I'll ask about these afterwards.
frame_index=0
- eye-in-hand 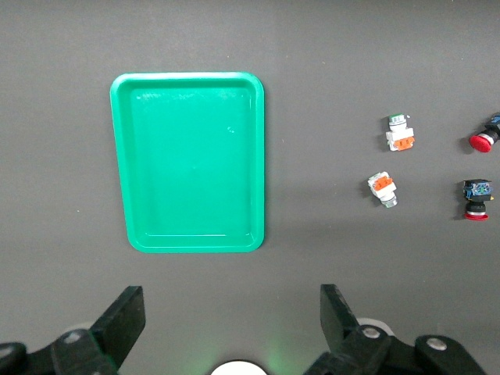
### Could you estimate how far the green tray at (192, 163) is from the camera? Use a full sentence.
Along the camera's viewing axis, the green tray at (192, 163) is 575 millimetres out.

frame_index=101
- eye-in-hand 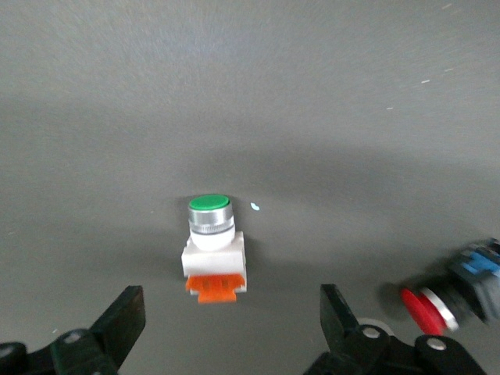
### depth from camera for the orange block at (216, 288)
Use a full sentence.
The camera's distance to the orange block at (216, 288) comes out to 187 millimetres.

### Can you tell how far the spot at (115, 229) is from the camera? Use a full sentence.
In camera coordinates, the spot at (115, 229) has a depth of 206 millimetres.

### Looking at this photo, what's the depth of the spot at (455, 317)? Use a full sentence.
Along the camera's viewing axis, the spot at (455, 317) is 195 millimetres out.

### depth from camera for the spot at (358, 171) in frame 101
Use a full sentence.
Relative to the camera, the spot at (358, 171) in frame 101 sits at a depth of 198 millimetres.

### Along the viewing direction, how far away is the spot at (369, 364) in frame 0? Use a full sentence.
The z-distance from the camera to the spot at (369, 364) in frame 0 is 87 millimetres.

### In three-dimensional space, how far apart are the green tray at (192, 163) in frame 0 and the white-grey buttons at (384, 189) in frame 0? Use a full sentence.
In the real scene, the green tray at (192, 163) in frame 0 and the white-grey buttons at (384, 189) in frame 0 are separated by 361 millimetres, point to point.

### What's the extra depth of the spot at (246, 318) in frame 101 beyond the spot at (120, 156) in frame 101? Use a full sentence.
Relative to the camera, the spot at (246, 318) in frame 101 is deeper than the spot at (120, 156) in frame 101 by 38 millimetres.

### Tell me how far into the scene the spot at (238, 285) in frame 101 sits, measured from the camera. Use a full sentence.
The spot at (238, 285) in frame 101 lies at roughly 186 millimetres from the camera.

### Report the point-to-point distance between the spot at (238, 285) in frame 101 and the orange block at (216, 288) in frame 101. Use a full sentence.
The real-world distance between the spot at (238, 285) in frame 101 and the orange block at (216, 288) in frame 101 is approximately 14 millimetres.

